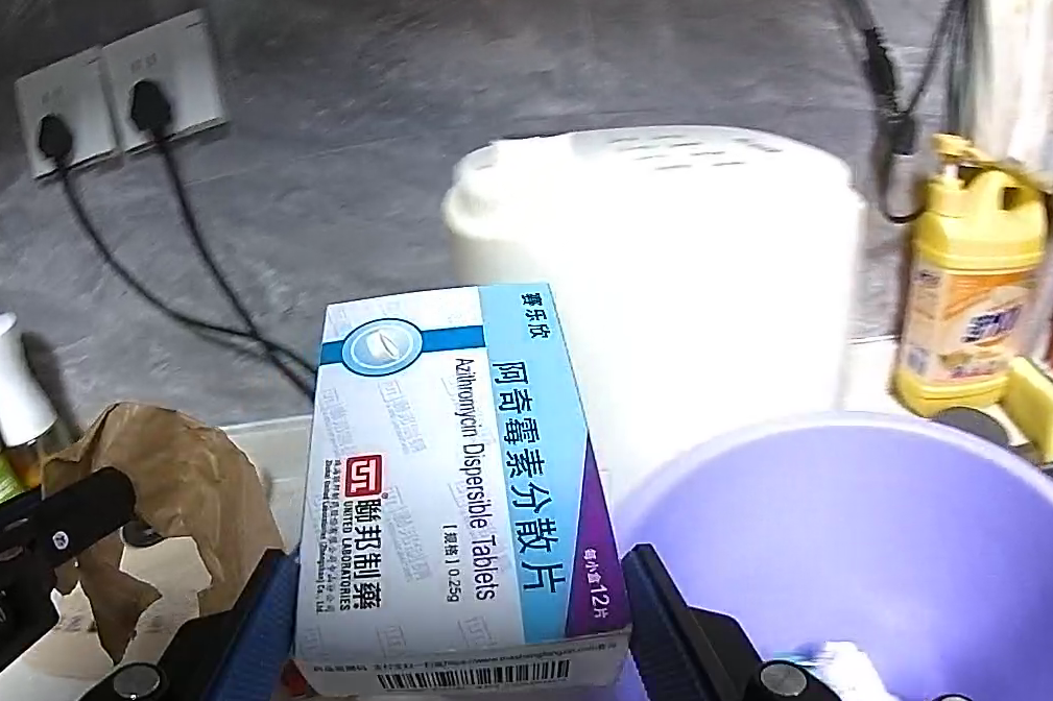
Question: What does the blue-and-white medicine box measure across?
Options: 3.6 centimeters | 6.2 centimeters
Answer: 6.2 centimeters

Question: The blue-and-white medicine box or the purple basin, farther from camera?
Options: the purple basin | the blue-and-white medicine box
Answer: the purple basin

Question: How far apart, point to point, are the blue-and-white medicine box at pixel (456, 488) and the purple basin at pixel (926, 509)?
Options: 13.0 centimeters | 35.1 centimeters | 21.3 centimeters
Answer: 21.3 centimeters

